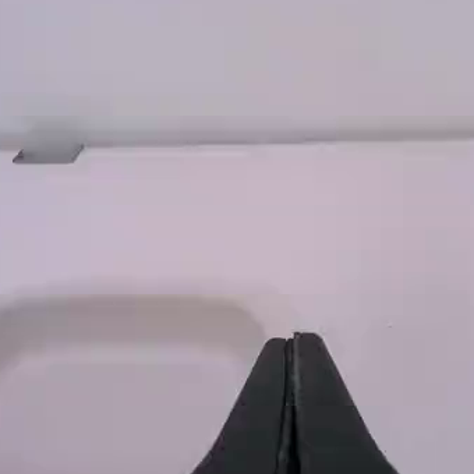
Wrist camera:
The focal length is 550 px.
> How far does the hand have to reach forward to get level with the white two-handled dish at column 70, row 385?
The white two-handled dish at column 70, row 385: 16 cm.
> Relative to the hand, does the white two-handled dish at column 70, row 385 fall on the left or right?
The white two-handled dish at column 70, row 385? left.
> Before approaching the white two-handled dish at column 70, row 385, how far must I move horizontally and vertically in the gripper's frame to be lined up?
The gripper should go 13 cm left and 18 cm down.
